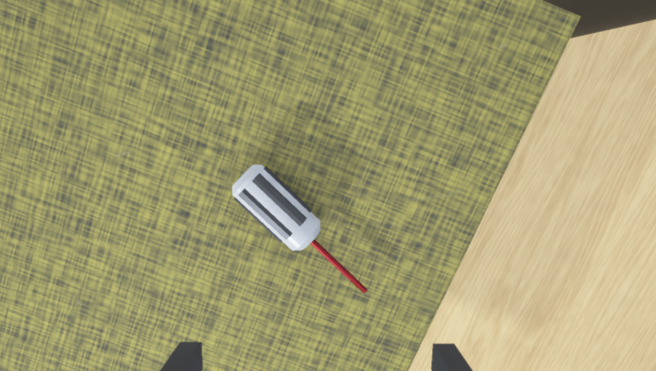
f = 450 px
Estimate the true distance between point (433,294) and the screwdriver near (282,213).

96 mm.

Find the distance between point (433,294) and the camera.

245 mm.

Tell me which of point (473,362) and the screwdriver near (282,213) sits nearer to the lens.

The screwdriver near (282,213).

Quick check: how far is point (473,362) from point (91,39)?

1234 mm.

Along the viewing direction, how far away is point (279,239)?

223 mm.

